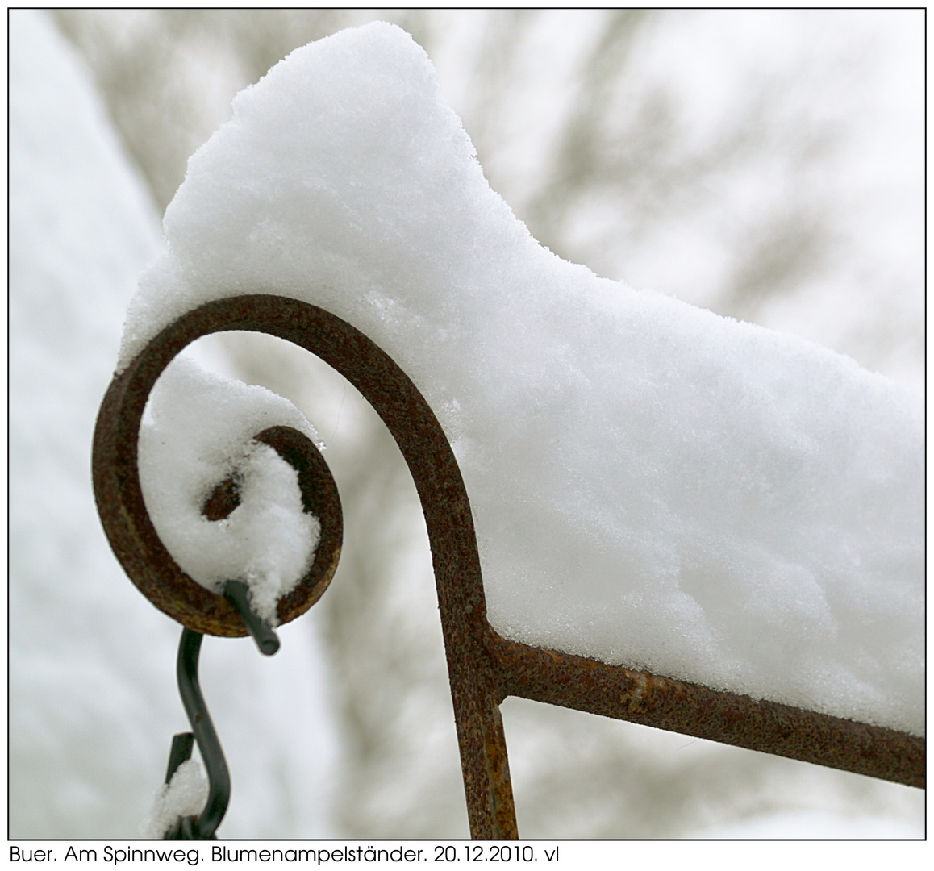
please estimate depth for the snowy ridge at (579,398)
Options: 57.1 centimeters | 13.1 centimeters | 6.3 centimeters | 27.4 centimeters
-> 27.4 centimeters
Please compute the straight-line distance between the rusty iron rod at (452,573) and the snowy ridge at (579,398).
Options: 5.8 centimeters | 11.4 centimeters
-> 5.8 centimeters
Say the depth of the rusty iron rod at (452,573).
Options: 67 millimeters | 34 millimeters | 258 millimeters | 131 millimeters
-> 258 millimeters
